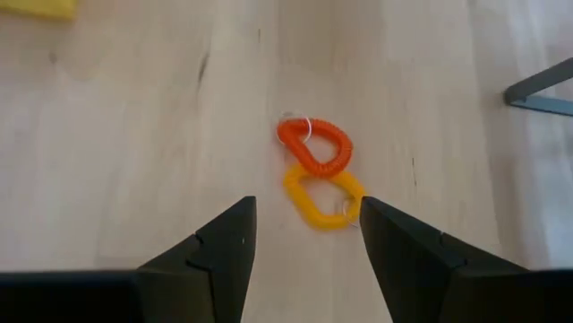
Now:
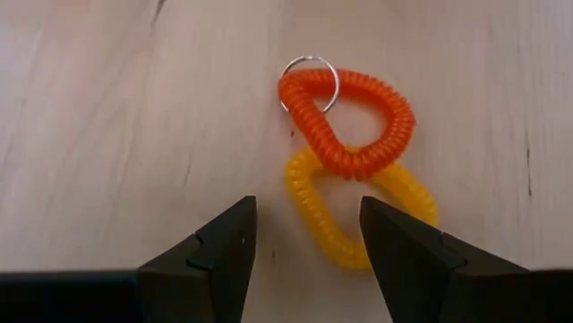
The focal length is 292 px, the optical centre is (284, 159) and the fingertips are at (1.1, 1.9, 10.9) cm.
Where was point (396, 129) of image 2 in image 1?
[343, 151]
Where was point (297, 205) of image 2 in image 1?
[291, 196]
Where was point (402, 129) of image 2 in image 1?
[346, 151]
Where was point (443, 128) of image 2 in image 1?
[368, 150]
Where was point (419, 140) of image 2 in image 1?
[356, 157]
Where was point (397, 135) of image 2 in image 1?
[344, 155]
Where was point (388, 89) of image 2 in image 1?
[337, 129]
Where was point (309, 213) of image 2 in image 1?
[299, 201]
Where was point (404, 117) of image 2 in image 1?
[347, 144]
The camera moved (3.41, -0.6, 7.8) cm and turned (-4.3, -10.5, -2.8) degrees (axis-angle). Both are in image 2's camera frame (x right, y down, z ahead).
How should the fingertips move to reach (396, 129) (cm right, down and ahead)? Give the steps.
Match in image 1: (343, 151)
Lens distortion: small
With the camera's turn undone = (343, 151) rotated by (4.3, 10.5, 2.8) degrees = (403, 132)
Disparity in x = 403 − 396 = 7 px, too small to triangulate
Depth by eye ≈ 11.1 cm
Right of the camera = (x − centre x) × depth / focal length = (396 − 284) × 11.1 / 292 = 4.3 cm
Down from the camera = (y − centre y) × depth / focal length = (129 − 159) × 11.1 / 292 = -1.1 cm
From the fingertips = (right, down, depth) − fingertips = (4.3, -1.1, 11.1) − (1.1, 1.9, 10.9) = (3.2, -3.0, 0.2) cm
Between the fingers? no
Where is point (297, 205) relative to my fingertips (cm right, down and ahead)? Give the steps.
Match in image 1: (291, 196)
Lens distortion: small
With the camera's turn undone = (291, 196) rotated by (4.3, 10.5, 2.8) degrees = (344, 176)
Disparity in x = 344 − 297 = 47 px
Pixels from centre = 344 − 284 = 60 px
Depth = (focal length × move right − pixels from centre × move ahead) / disparity = (292 × 3.41 − 60 × 7.8) / 47 = (995.72 − 468) / 47 = 527.72 / 47 = 11.2 cm
Right of the camera = (x − centre x) × depth / focal length = (297 − 284) × 11.2 / 292 = 0.5 cm
Down from the camera = (y − centre y) × depth / focal length = (205 − 159) × 11.2 / 292 = 1.8 cm
From the fingertips = (right, down, depth) − fingertips = (0.5, 1.8, 11.2) − (1.1, 1.9, 10.9) = (-0.6, -0.1, 0.3) cm
Between the fingers? yes
